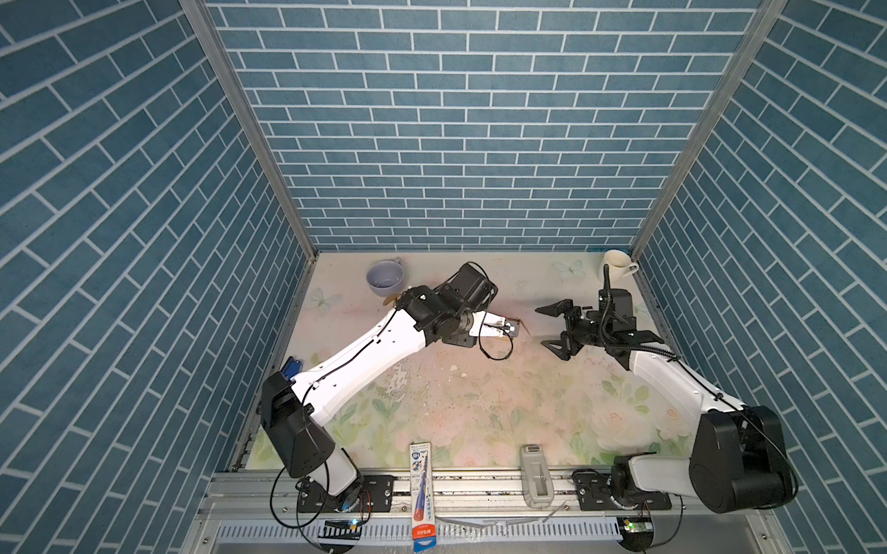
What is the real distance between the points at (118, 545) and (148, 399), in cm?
22.8
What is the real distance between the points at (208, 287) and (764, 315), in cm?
123.0
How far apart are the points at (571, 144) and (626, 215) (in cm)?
36.6
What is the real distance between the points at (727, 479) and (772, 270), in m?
0.526
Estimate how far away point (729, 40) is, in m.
0.778
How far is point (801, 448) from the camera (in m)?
0.664
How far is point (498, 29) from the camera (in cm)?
75.1
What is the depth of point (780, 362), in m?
0.704
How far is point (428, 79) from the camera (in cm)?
83.2
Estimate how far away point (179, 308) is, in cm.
67.9
